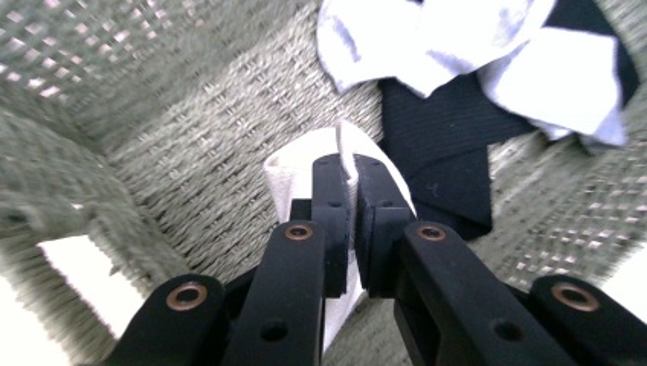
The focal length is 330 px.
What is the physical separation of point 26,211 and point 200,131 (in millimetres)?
108

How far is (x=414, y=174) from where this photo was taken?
0.205 metres

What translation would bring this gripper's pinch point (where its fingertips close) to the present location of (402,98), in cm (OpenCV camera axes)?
(3.8, -5.4, 9.2)

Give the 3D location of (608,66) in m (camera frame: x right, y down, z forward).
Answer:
(0.183, -0.075, 0.212)

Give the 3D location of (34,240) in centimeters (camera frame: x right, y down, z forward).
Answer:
(-9.1, 1.8, 10.4)

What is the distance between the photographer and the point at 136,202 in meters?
0.195

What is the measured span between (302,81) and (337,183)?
5.31 inches

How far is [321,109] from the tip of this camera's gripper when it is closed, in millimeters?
114

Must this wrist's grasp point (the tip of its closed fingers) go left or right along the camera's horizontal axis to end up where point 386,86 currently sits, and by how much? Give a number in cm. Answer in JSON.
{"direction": "right", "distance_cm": 3.0}

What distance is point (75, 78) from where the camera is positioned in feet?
0.602

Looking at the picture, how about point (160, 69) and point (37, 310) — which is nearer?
point (37, 310)

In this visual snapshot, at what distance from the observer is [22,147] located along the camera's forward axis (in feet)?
0.436

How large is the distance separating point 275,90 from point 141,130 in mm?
86

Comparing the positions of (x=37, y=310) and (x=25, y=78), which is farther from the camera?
(x=25, y=78)

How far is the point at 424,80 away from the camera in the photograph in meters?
0.196

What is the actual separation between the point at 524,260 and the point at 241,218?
0.600ft

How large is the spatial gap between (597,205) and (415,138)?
0.121m

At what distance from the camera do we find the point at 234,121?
0.684 ft

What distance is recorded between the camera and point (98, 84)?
19.9cm

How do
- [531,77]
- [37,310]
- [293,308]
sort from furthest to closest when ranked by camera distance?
1. [531,77]
2. [37,310]
3. [293,308]

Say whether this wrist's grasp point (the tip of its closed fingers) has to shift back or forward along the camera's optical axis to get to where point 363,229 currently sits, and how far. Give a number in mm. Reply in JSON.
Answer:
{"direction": "back", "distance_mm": 20}

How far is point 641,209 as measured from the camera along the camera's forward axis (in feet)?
0.571

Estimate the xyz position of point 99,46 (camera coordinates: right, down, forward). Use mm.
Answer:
(-121, -74, 178)

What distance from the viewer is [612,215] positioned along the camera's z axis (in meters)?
0.185

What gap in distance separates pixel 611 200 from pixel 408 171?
0.406 ft

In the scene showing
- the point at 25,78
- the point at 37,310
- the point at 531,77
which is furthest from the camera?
the point at 531,77

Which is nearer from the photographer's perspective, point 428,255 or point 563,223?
point 428,255
